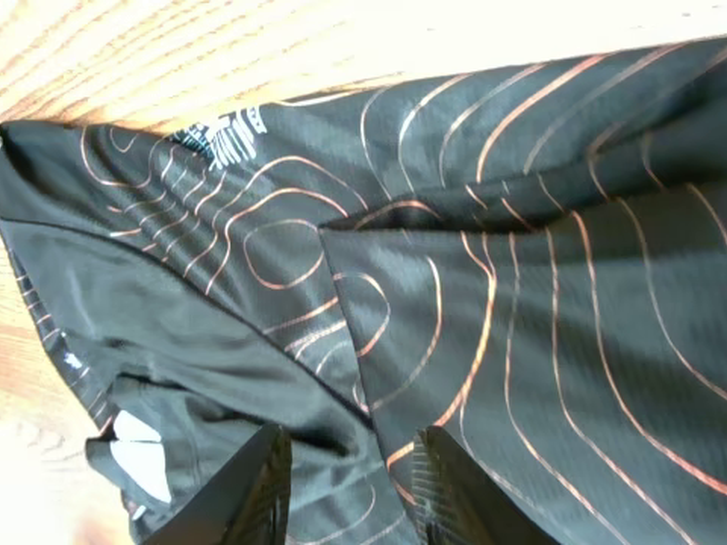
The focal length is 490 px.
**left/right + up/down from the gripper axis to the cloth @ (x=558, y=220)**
2.2 in to the right; 1.1 in up

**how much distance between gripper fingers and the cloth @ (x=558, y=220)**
3.3 in

